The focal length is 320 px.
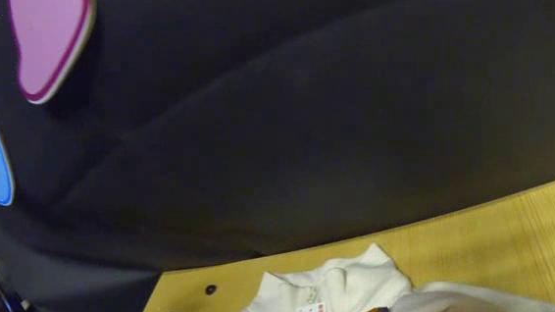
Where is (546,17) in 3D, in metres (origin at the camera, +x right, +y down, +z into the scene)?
(0.139, -0.096, 0.111)

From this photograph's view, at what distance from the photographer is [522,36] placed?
0.126m

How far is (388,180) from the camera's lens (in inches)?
9.49

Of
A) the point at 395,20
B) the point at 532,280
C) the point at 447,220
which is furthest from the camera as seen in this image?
the point at 447,220

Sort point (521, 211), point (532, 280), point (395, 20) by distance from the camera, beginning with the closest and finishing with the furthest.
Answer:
1. point (395, 20)
2. point (532, 280)
3. point (521, 211)

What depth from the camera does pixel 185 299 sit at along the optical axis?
44.4 centimetres

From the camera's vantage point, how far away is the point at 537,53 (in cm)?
12.9

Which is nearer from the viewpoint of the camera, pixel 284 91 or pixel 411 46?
pixel 411 46

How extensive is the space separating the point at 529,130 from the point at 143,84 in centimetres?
27.9

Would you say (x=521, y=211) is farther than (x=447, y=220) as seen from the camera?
No

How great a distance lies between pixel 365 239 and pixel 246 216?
13.2 centimetres

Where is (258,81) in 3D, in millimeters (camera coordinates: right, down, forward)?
(-14, -51, 193)

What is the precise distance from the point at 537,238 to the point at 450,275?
88 millimetres

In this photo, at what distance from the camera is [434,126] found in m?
0.191

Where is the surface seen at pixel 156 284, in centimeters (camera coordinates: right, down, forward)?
(-26.2, 26.8, 54.6)

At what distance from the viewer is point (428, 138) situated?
0.657 feet

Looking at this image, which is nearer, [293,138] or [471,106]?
[471,106]

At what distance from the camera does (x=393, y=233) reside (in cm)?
30.5

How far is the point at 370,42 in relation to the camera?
15.8cm

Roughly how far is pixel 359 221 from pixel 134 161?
0.229 m

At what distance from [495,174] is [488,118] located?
7.0 centimetres

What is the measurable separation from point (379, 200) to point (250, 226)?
0.148 m

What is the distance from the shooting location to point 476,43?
5.52 inches
